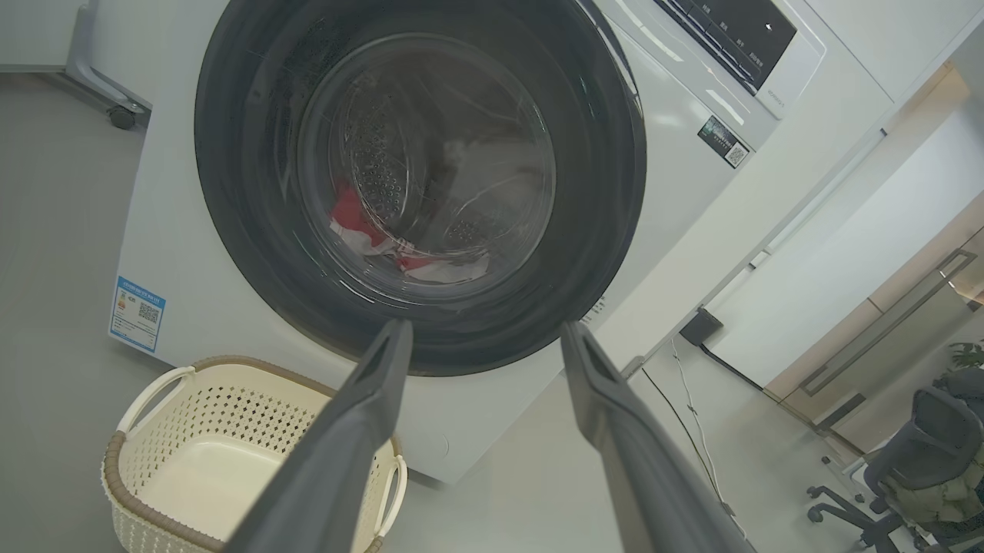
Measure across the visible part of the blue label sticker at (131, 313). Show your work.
Actual span ≈ 7.1 cm
Edge pixels: (113, 309), (161, 320)
Apparent span = √((161 − 113)² + (320 − 309)²) = 49 px
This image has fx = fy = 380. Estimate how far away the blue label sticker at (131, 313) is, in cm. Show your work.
Depth = focal length × actual span ÷ apparent span = 380 × 7.1 ÷ 49 = 55.1 cm
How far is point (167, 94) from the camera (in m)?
0.39
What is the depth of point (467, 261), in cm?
53.6
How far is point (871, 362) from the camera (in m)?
3.52
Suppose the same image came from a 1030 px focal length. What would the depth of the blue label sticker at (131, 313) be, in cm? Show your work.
Depth = focal length × actual span ÷ apparent span = 1030 × 7.1 ÷ 49 = 149.2 cm
